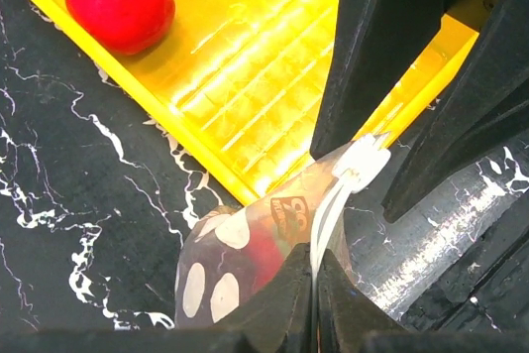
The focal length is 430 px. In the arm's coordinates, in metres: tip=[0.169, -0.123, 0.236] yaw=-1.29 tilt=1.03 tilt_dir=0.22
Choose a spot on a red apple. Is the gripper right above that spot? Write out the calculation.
Red apple: pixel (119, 0)
Going straight down, the gripper lands at: (294, 261)
Error right in the image ≈ -0.136 m
Error up in the image ≈ 0.194 m
Image right, in the arm's axes = (cos(yaw), sin(yaw)) = (cos(-1.29), sin(-1.29)) = (0.277, -0.961)
Image up, in the arm's axes = (-sin(yaw), cos(yaw)) = (0.961, 0.277)
Move = error right × image right + error up × image up = -0.136 × (0.277, -0.961) + 0.194 × (0.961, 0.277) = (0.149, 0.184) m
Goal = tip + move = (0.169, -0.123) + (0.149, 0.184) = (0.318, 0.061) m
Distance to move = √(0.149² + 0.184²) = 0.237 m
Lined up (within 0.02 m)? 0.237 ≥ 0.02, so no
